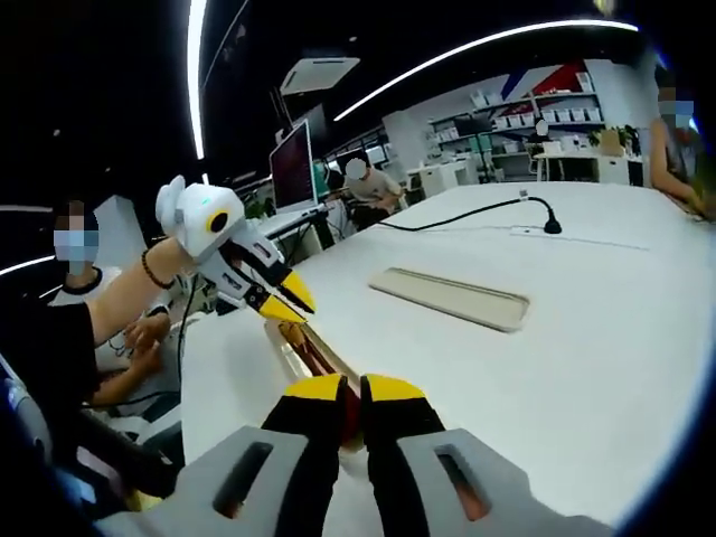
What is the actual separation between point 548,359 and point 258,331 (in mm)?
373

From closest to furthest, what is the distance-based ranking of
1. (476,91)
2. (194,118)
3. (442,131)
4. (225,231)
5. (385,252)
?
(225,231) → (385,252) → (194,118) → (476,91) → (442,131)

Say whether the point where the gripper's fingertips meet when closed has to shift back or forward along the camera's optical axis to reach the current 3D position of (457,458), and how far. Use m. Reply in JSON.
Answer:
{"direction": "back", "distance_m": 0.083}

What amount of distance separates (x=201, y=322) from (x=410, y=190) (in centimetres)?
344.0

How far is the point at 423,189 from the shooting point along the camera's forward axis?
326.4 cm

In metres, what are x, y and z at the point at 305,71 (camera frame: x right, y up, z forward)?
(-0.607, 2.433, 2.107)

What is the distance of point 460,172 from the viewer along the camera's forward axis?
3.15m

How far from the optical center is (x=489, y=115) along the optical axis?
11.039ft

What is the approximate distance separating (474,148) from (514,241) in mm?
3705

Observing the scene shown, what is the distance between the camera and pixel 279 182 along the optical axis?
0.77 m

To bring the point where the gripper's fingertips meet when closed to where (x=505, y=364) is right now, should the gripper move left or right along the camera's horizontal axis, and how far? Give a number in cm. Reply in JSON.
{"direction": "right", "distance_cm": 11.1}

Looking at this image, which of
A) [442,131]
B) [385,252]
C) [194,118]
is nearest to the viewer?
[385,252]

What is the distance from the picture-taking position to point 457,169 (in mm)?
3102

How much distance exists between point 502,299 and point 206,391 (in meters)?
0.38

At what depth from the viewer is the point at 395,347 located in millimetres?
225

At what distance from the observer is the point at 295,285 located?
24.7 centimetres

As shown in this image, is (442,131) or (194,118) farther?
(442,131)

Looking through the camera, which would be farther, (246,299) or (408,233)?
(408,233)

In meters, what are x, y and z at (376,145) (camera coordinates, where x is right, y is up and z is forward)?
(0.531, 3.076, 5.362)

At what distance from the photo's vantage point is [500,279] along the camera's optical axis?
0.26 meters

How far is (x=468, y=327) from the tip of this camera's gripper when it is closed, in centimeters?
13.2

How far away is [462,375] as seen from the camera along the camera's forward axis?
0.537 feet

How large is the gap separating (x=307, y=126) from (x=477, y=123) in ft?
11.30

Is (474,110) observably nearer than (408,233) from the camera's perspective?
No

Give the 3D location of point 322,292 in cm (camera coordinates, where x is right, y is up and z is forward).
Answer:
(-5.6, -4.2, 40.1)

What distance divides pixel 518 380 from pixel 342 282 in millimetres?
322

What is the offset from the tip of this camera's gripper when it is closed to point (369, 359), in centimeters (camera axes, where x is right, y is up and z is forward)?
(0.3, -3.5, 9.2)
